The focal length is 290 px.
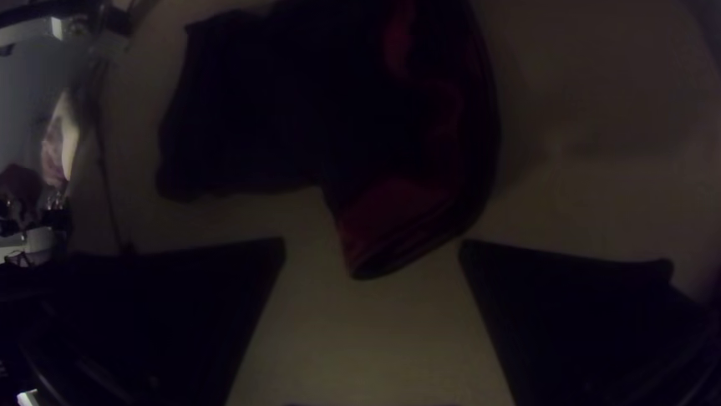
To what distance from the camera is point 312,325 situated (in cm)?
21.5

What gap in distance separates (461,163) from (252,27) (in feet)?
0.673

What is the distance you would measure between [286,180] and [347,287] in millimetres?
91

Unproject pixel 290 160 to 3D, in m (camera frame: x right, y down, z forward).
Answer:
(-0.050, -0.029, 0.199)

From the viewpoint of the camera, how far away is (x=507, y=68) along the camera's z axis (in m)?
0.162

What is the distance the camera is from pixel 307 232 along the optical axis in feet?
0.687

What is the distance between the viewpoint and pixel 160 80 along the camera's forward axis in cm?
25.1

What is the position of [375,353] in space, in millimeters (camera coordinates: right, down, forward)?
(10, 119, 203)

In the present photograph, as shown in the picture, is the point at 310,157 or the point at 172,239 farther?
the point at 172,239

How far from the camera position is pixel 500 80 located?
0.541 ft

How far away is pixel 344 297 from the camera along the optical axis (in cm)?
20.6

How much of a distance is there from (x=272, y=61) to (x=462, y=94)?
0.144 meters

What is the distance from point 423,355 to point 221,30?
0.332m

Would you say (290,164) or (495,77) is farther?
(290,164)

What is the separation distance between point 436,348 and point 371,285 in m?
0.071

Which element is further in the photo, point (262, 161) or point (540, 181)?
point (262, 161)

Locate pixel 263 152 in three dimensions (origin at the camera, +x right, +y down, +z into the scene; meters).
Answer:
(-0.073, -0.037, 0.204)

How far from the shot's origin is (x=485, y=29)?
0.163 m

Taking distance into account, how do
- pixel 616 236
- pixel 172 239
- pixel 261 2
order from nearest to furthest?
pixel 616 236 → pixel 261 2 → pixel 172 239

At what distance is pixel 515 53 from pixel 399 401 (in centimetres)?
28.8

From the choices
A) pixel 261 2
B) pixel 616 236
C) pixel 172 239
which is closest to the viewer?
pixel 616 236

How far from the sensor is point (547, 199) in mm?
163

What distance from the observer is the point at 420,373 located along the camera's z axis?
0.195m
